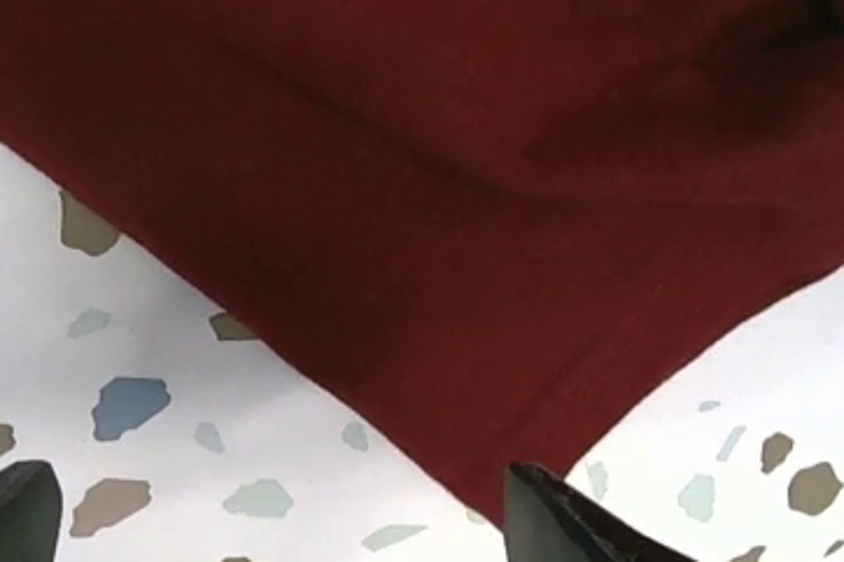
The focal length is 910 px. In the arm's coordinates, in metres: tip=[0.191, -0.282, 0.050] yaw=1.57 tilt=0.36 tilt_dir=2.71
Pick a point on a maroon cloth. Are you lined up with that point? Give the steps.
Maroon cloth: pixel (460, 64)
Spot straight below the gripper: (254, 355)
Gap right in the picture ≈ 0.037 m
Gap up in the picture ≈ 0.057 m
Picture right, in the arm's axes = (cos(yaw), sin(yaw)) = (cos(1.57), sin(1.57)) = (0.001, 1.000)
Picture up, in the arm's axes = (-sin(yaw), cos(yaw)) = (-1.000, 0.001)
Move = gap right × picture right + gap up × picture up = 0.037 × (0.001, 1.000) + 0.057 × (-1.000, 0.001) = (-0.057, 0.037) m
Goal = tip + move = (0.191, -0.282) + (-0.057, 0.037) = (0.134, -0.245) m
Distance to move = √((-0.057)² + 0.037²) = 0.068 m
Lined up (within 0.02 m)? 0.068 ≥ 0.02, so no
